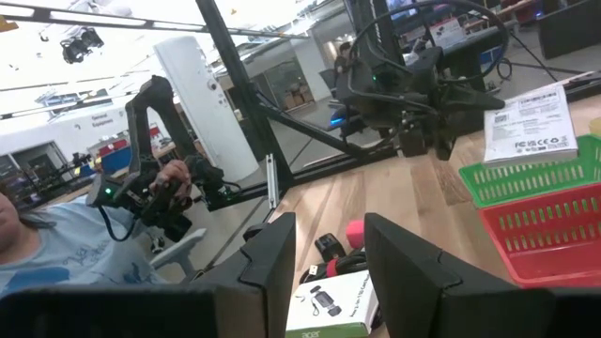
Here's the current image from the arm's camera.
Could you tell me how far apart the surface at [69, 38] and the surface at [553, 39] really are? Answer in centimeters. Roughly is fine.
Around 559 centimeters, point to point.
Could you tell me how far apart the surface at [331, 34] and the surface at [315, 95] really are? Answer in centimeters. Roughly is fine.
Around 82 centimeters, point to point.
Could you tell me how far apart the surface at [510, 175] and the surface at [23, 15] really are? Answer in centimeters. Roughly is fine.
Around 385 centimeters, point to point.
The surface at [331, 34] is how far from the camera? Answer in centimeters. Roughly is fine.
The surface at [331, 34] sits about 405 centimeters away.
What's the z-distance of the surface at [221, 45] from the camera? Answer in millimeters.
Approximately 764 millimeters.
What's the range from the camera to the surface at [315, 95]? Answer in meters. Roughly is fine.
Close to 4.17 meters.
